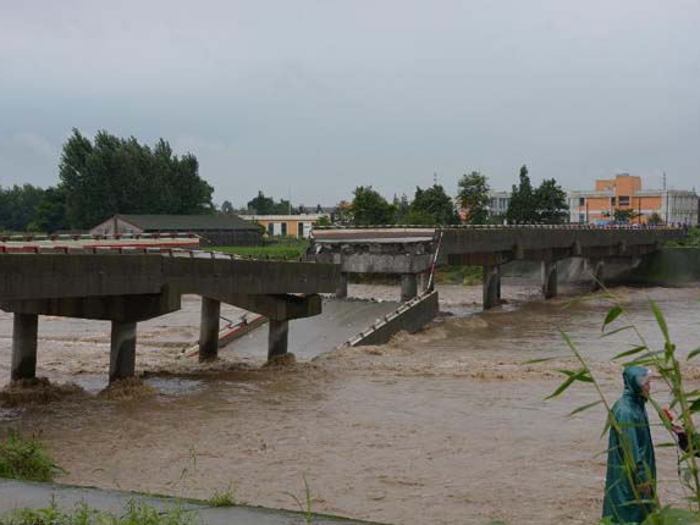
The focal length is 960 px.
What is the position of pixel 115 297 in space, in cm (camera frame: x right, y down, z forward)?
(-575, 85, 2352)

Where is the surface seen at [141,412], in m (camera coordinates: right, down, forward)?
(-4.40, 3.16, 20.24)

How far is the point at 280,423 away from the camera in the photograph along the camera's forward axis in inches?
749

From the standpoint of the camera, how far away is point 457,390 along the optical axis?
75.9ft

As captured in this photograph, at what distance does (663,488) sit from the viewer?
13.2m

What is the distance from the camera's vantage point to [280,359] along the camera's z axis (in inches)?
1111

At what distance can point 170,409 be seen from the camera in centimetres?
2054

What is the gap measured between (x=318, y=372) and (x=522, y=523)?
1485cm

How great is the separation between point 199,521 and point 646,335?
32732mm

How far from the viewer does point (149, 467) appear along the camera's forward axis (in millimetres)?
14935

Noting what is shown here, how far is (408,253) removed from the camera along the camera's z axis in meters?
42.3

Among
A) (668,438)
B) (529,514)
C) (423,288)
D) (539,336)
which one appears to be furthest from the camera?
(423,288)

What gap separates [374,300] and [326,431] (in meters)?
23.8

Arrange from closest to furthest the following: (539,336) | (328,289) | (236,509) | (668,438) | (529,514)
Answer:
(236,509)
(529,514)
(668,438)
(328,289)
(539,336)

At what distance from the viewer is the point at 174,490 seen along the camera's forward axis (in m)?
13.2

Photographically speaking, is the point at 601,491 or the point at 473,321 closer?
the point at 601,491

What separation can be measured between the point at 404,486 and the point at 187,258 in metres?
11.9

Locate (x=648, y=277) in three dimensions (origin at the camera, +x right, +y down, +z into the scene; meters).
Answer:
(23.32, 1.20, 74.73)

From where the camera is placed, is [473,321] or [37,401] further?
[473,321]

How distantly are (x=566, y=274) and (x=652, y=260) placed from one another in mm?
9512

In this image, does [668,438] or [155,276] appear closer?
[668,438]

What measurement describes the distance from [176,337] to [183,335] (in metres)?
0.91

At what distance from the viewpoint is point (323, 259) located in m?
44.1
